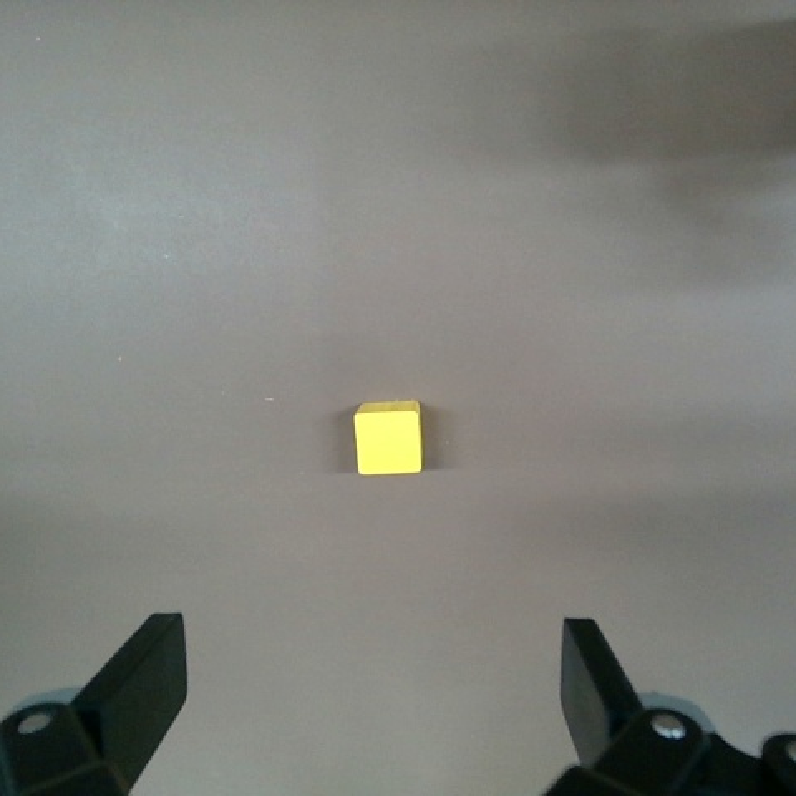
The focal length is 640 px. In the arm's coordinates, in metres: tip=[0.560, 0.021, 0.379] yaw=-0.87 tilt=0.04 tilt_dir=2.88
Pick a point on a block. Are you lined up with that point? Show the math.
Block: at (388, 438)
Spot straight below the gripper: (418, 418)
Gap right in the image ≈ -0.023 m
Gap up in the image ≈ -0.016 m
Image right, in the arm's axes = (cos(yaw), sin(yaw)) = (cos(-0.87), sin(-0.87)) = (0.645, -0.764)
Image up, in the arm's axes = (-sin(yaw), cos(yaw)) = (0.764, 0.645)
Move = gap right × image right + gap up × image up = -0.023 × (0.645, -0.764) + (-0.016) × (0.764, 0.645) = (-0.027, 0.007) m
Target = tip + move = (0.560, 0.021) + (-0.027, 0.007) = (0.533, 0.028) m
Distance to move = √((-0.027)² + 0.007²) = 0.028 m
Lined up (within 0.02 m)? 0.028 ≥ 0.02, so no
